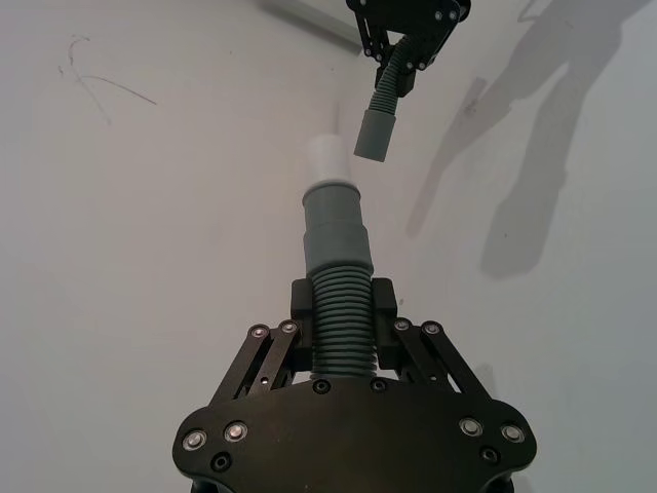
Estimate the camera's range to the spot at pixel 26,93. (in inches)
16.9
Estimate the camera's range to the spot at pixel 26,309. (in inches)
13.8
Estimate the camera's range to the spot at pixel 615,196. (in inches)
8.2
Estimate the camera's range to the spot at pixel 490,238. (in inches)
10.6
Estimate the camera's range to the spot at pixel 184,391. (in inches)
14.8
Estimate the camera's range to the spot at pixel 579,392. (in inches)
7.4
